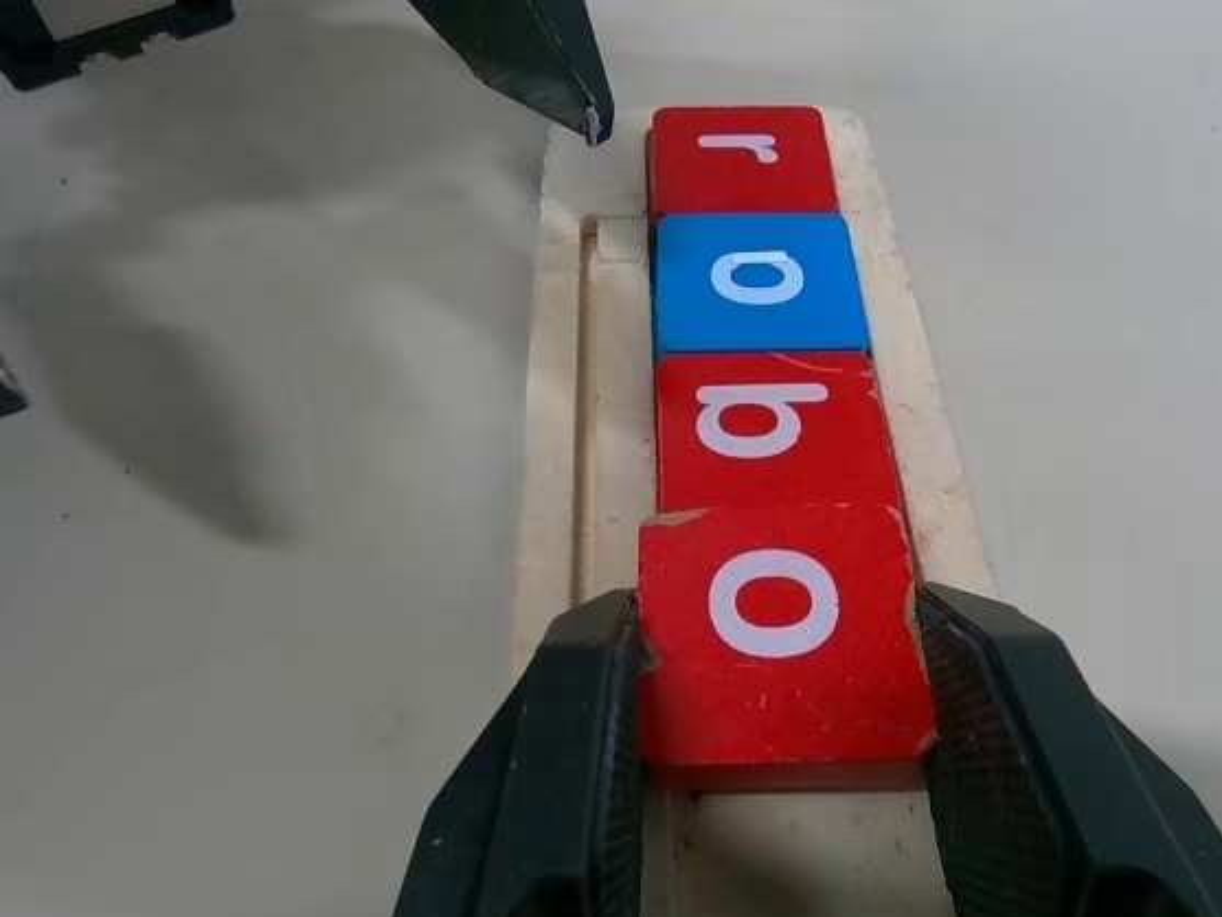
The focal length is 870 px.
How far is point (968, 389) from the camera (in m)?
0.131
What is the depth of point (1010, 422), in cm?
12.7
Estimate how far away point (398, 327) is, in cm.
14.0
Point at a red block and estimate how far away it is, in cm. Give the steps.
Pixel: (786, 670)
Endpoints: (651, 649), (918, 645)
Size in the image = √((918 - 651)² + (649 - 645)²) = 267 px
Physical size ≈ 2.8 cm
Distance = focal length × physical size / size in the image = 870 × 2.8 / 267 = 9.1 cm
